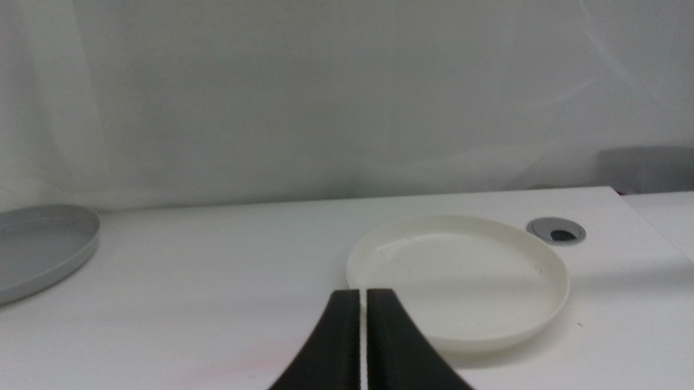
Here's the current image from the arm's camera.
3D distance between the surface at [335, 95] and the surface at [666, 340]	391 mm
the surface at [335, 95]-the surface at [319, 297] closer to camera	the surface at [319, 297]
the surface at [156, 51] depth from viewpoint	531 mm
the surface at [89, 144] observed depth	572 mm
